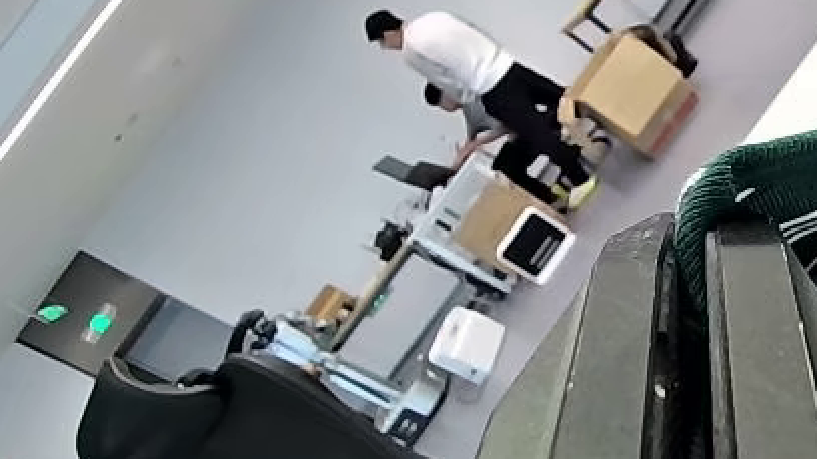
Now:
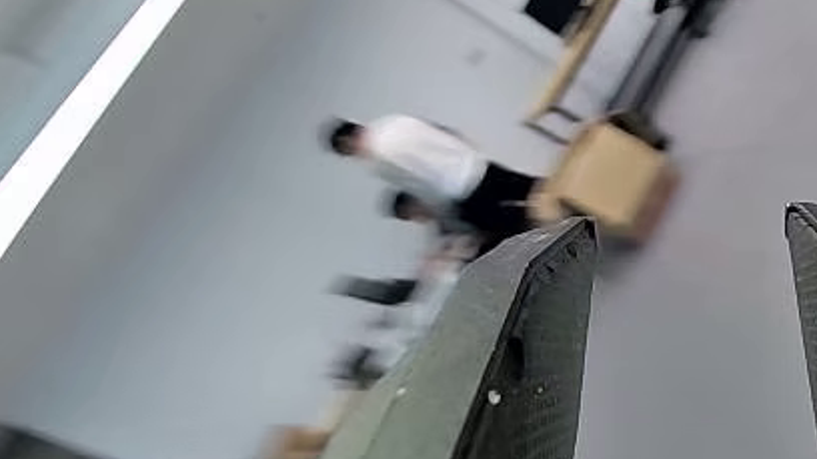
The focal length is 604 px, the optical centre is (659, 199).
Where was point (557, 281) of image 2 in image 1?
on the gripper
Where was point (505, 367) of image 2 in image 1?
on the gripper
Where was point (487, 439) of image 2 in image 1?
on the gripper
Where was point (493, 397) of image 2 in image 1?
on the gripper
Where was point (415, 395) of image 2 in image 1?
on the gripper
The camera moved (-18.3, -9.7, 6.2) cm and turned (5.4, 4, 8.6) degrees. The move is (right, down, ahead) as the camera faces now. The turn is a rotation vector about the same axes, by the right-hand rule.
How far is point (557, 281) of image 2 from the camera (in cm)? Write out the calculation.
Match in image 1: it moves with the camera, so can't triangulate
Depth ≈ 8.1 cm
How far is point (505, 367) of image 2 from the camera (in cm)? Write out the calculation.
Match in image 1: it moves with the camera, so can't triangulate
Depth ≈ 6.3 cm
